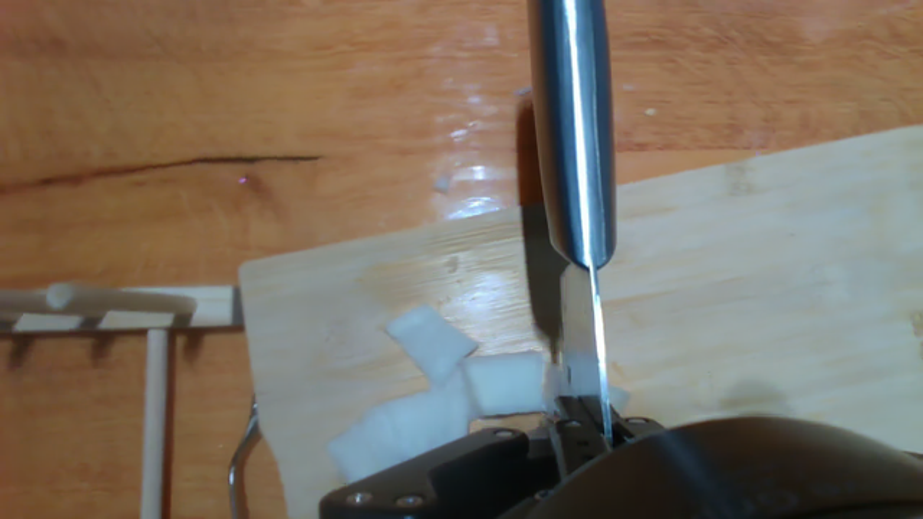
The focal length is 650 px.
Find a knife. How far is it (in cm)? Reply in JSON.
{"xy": [571, 81], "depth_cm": 17.3}
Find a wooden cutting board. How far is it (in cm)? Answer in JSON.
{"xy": [765, 273], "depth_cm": 30.6}
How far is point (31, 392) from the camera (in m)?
0.326
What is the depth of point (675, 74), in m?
0.332
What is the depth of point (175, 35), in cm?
34.7
